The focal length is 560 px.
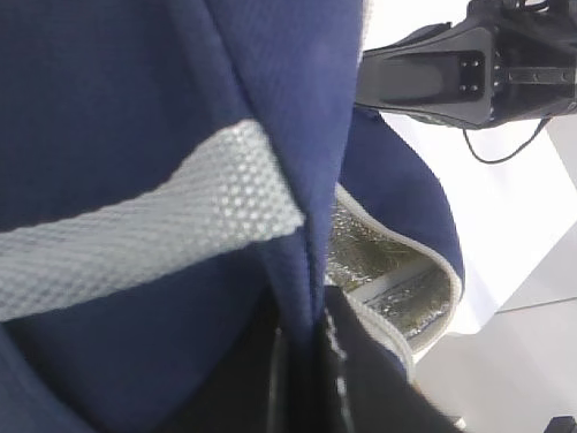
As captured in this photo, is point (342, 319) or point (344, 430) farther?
point (342, 319)

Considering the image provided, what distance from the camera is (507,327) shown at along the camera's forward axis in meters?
1.266

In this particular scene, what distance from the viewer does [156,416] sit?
118mm

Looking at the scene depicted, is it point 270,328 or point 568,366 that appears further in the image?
point 568,366

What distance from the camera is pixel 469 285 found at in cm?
61.5

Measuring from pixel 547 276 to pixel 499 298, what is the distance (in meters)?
0.582

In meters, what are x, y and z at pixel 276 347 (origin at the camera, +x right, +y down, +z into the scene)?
(-0.002, 0.021, 0.091)

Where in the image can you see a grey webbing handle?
(97,232)

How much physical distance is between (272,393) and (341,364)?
0.042ft

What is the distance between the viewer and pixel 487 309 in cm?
62.3

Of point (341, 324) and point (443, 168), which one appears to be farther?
point (443, 168)

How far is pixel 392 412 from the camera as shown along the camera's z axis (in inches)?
2.93

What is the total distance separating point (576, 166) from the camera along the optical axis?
100.9 centimetres

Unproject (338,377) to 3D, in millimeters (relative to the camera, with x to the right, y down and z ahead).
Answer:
(7, 23, 83)

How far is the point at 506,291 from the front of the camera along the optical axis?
65.7cm

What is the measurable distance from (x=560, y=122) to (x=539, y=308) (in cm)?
41.3

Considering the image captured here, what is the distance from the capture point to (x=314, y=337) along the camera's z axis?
0.097 m

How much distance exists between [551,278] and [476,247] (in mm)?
597
